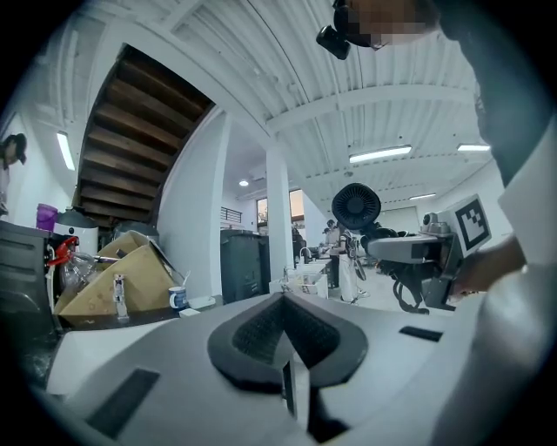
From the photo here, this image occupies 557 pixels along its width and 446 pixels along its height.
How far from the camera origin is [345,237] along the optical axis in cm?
245.9

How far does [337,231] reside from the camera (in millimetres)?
2626

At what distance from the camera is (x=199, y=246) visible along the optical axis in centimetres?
98.4

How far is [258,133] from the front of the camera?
1.56 metres

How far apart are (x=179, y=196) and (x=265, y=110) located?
1594 mm

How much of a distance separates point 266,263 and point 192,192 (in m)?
1.22

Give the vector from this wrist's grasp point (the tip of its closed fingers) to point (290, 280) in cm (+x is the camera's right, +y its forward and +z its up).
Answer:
(10.2, 122.3, -53.5)

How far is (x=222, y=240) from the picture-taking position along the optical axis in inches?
46.63

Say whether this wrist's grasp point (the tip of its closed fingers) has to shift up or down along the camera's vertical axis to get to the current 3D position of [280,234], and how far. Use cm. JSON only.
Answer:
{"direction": "down", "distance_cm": 7.1}

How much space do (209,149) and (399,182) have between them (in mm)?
5086

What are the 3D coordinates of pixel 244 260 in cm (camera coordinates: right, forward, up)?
(-36.0, 127.4, -35.5)

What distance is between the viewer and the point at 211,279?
87.7 cm

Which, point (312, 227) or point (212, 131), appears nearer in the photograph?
point (212, 131)

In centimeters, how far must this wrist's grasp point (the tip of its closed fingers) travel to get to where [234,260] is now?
119.7

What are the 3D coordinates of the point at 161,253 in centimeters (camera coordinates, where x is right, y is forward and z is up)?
(-49.8, 43.6, -12.3)

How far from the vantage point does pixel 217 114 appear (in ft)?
4.38

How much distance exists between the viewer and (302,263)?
7.490 feet

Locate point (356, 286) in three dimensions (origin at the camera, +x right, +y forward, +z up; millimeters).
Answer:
(1547, 2301, -1243)

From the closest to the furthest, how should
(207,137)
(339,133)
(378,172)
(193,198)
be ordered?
1. (193,198)
2. (207,137)
3. (339,133)
4. (378,172)

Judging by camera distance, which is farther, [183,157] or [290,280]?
[183,157]

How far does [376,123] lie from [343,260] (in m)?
2.53

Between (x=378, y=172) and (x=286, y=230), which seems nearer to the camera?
(x=286, y=230)

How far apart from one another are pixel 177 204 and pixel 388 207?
5739 mm

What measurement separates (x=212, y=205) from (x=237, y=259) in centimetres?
55.3

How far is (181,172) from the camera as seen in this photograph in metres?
1.50

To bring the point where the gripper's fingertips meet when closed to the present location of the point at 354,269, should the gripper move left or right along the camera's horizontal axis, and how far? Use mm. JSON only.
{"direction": "right", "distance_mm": 1503}

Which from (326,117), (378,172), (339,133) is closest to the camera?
(326,117)
